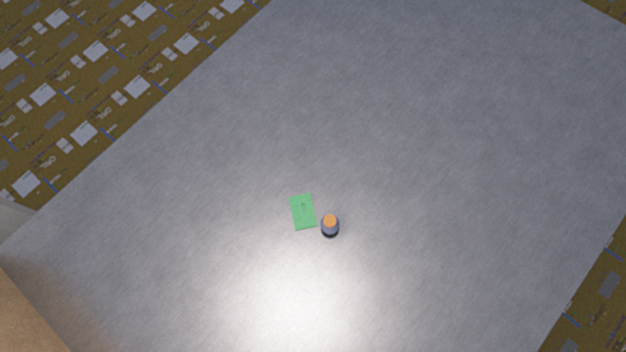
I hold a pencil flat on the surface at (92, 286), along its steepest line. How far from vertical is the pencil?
about 90 deg
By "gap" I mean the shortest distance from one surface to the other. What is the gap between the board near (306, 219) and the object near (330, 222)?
about 0.010 meters
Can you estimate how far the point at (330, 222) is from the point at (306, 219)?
about 0.114 meters
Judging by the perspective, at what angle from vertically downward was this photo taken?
about 21 deg
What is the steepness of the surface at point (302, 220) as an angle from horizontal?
about 0 deg
